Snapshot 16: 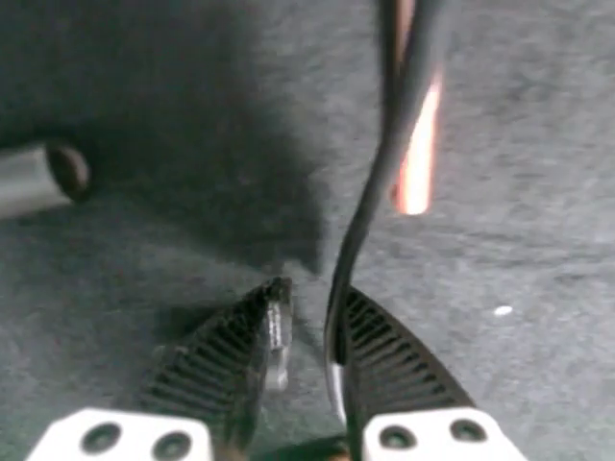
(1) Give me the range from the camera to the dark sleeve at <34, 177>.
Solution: Around 115 mm.
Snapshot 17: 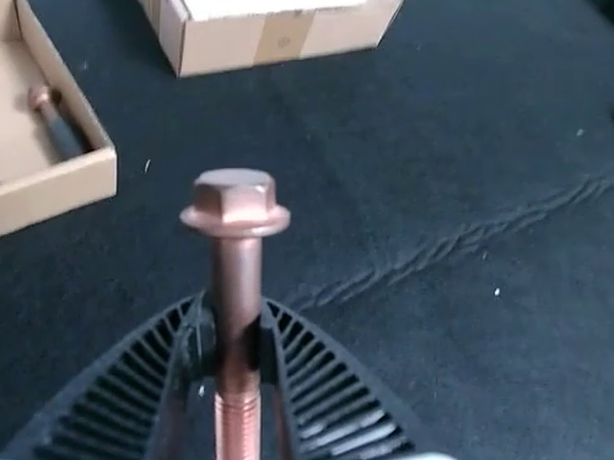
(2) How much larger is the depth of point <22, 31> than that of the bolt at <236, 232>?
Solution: Roughly 264 mm farther from the camera.
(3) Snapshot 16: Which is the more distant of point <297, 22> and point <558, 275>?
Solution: point <558, 275>
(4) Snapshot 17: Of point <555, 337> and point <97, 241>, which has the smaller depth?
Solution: Point <97, 241> is closer.
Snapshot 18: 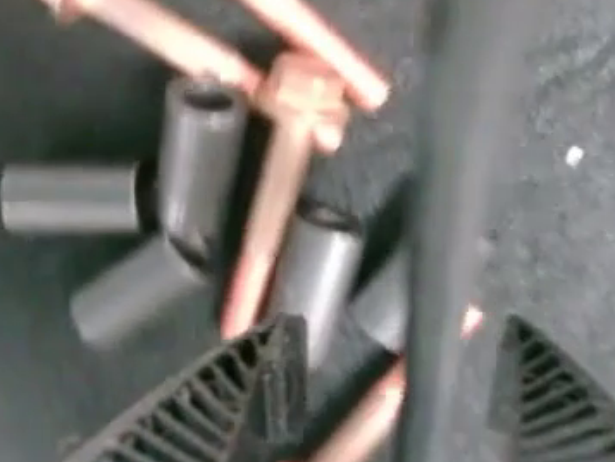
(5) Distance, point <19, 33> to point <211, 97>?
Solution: approx 58 mm
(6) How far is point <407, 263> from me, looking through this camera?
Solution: It's about 190 mm away.
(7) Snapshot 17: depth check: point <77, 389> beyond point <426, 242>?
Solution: No.
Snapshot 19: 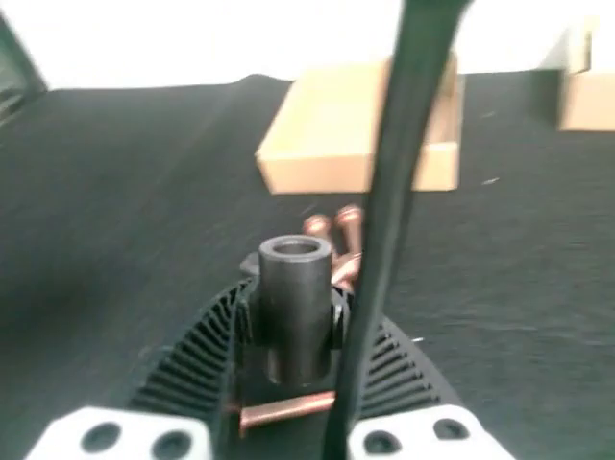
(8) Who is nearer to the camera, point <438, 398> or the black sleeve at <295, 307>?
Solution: The nearer one is point <438, 398>.
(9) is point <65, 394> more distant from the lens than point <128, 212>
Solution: No.
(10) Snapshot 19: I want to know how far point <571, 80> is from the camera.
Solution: The depth is 328 mm.
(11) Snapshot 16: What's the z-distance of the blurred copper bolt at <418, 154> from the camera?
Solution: I'd say 116 mm.
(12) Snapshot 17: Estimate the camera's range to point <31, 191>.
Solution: Around 289 mm.
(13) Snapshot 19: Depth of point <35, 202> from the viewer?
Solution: About 476 mm.
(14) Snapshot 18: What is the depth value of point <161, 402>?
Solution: Depth: 106 mm.
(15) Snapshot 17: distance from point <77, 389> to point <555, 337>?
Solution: Somewhere around 346 mm.
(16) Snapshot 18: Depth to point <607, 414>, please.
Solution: Around 101 mm.
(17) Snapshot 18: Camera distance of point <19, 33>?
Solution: That's 201 mm.
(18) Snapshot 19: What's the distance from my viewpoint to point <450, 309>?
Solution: I'd say 263 mm.
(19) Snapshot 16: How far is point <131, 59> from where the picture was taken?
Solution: Around 113 mm.
